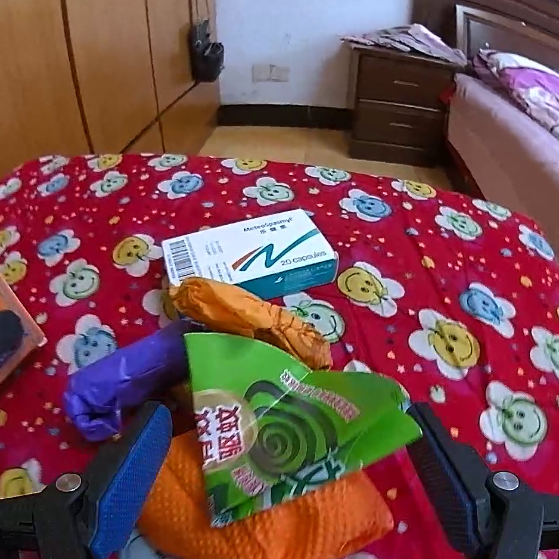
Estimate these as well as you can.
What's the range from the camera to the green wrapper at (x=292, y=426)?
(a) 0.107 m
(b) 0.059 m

a

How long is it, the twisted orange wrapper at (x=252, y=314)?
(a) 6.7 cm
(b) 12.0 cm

a

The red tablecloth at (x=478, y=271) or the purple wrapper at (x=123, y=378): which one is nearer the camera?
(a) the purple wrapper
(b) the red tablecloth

a

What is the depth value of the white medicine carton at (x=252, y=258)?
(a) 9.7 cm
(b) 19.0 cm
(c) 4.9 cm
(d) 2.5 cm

b

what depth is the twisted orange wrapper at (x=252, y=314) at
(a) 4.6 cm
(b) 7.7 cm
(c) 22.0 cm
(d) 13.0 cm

d

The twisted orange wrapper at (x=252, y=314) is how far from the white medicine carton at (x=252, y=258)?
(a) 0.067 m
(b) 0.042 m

a

